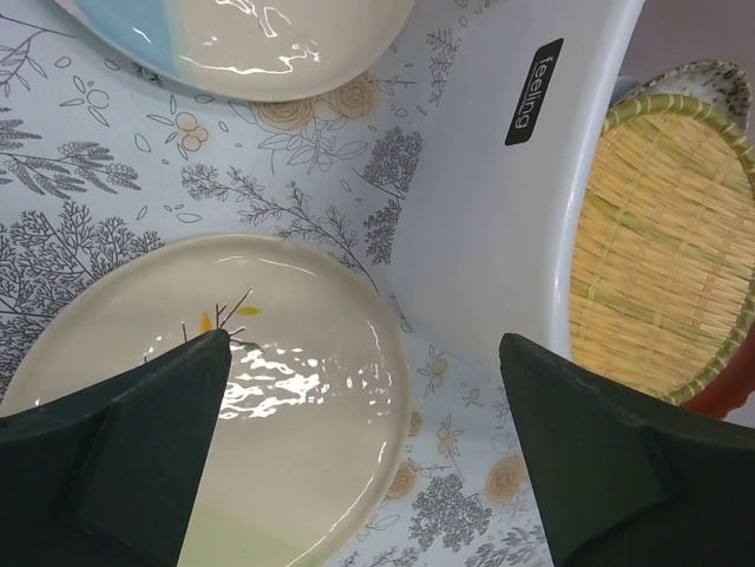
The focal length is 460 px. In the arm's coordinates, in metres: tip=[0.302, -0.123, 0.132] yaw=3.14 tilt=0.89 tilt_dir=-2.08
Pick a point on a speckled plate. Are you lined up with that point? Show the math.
Speckled plate: at (714, 82)
Going straight down, the gripper lands at: (259, 299)
Gap right in the picture ≈ 0.237 m
Gap up in the picture ≈ 0.120 m
Picture right, in the arm's axes = (cos(yaw), sin(yaw)) = (cos(3.14), sin(3.14)) = (-1.000, 0.002)
Picture up, in the arm's axes = (-sin(yaw), cos(yaw)) = (-0.002, -1.000)
Move = gap right × picture right + gap up × picture up = 0.237 × (-1.000, 0.002) + 0.120 × (-0.002, -1.000) = (-0.237, -0.120) m
New position = tip + move = (0.302, -0.123) + (-0.237, -0.120) = (0.065, -0.243) m
Distance to move = √((-0.237)² + (-0.120)²) = 0.266 m
Lined up (within 0.02 m)? 0.266 ≥ 0.02, so no
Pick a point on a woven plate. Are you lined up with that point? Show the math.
Woven plate: at (664, 253)
Going straight down, the gripper lands at: (259, 299)
Gap right in the picture ≈ 0.213 m
Gap up in the picture ≈ 0.023 m
Picture right, in the arm's axes = (cos(yaw), sin(yaw)) = (cos(3.14), sin(3.14)) = (-1.000, 0.002)
Picture up, in the arm's axes = (-sin(yaw), cos(yaw)) = (-0.002, -1.000)
Move = gap right × picture right + gap up × picture up = 0.213 × (-1.000, 0.002) + 0.023 × (-0.002, -1.000) = (-0.213, -0.023) m
New position = tip + move = (0.302, -0.123) + (-0.213, -0.023) = (0.089, -0.146) m
Distance to move = √((-0.213)² + (-0.023)²) = 0.214 m
Lined up (within 0.02 m)? 0.214 ≥ 0.02, so no
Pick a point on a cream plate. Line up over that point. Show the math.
Cream plate: at (308, 448)
Going straight down, the gripper lands at: (259, 299)
Gap right in the picture ≈ 0.028 m
Gap up in the picture ≈ -0.091 m
Picture right, in the arm's axes = (cos(yaw), sin(yaw)) = (cos(3.14), sin(3.14)) = (-1.000, 0.002)
Picture up, in the arm's axes = (-sin(yaw), cos(yaw)) = (-0.002, -1.000)
Move = gap right × picture right + gap up × picture up = 0.028 × (-1.000, 0.002) + (-0.091) × (-0.002, -1.000) = (-0.028, 0.091) m
New position = tip + move = (0.302, -0.123) + (-0.028, 0.091) = (0.274, -0.032) m
Distance to move = √((-0.028)² + 0.091²) = 0.095 m
Lined up before moving (within 0.02 m)? 0.095 ≥ 0.02, so no
